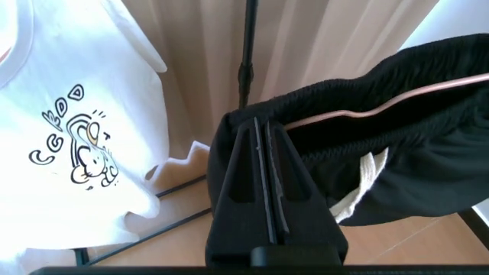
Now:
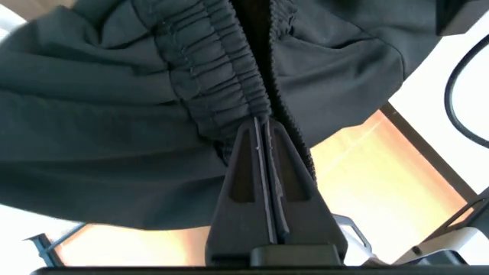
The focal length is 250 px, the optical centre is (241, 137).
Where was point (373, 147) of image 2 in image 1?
[439, 244]
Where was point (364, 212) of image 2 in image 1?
out of view
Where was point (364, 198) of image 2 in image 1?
out of view
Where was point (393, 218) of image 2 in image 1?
out of view
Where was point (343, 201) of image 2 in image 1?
out of view
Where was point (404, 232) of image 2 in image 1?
out of view
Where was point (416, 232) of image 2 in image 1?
out of view
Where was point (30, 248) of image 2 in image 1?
[71, 255]
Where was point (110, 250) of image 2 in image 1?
out of view
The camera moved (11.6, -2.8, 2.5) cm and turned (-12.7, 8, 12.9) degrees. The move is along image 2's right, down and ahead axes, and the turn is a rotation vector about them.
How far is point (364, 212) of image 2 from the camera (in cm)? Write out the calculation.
In image 1: out of view, so can't triangulate
Estimated depth ≈ 123.5 cm
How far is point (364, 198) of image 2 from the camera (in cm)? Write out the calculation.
In image 1: out of view, so can't triangulate
Estimated depth ≈ 125.9 cm
